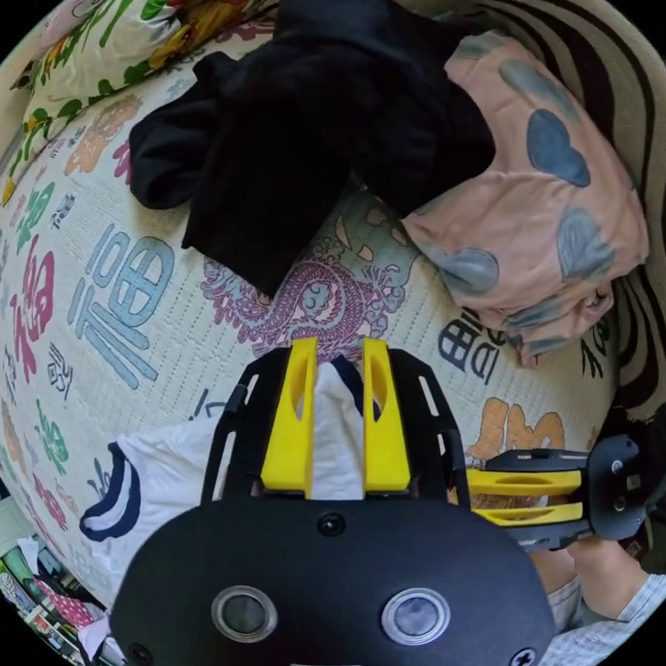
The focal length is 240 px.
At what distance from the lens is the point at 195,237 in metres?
0.142

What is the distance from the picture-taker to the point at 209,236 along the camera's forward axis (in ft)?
0.469

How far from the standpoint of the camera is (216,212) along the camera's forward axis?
139 millimetres

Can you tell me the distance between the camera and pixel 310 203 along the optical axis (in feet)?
0.484

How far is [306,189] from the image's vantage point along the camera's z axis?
0.478 feet

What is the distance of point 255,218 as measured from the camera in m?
0.143

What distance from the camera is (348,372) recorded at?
144mm
